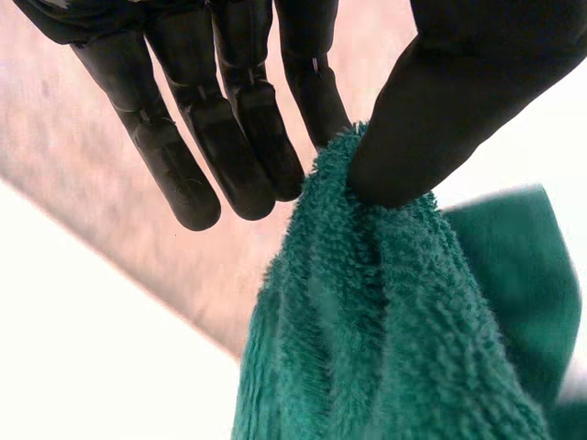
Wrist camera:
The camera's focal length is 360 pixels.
the spot at pixel <383, 55> camera depth ... 19 inches
depth at the spot at pixel <38, 281> ... 14 inches
the spot at pixel <274, 249> z distance from camera ... 19 inches
sensor-to-spot at pixel <95, 88> distance ... 18 inches
camera range to the spot at pixel <163, 267> ... 19 inches
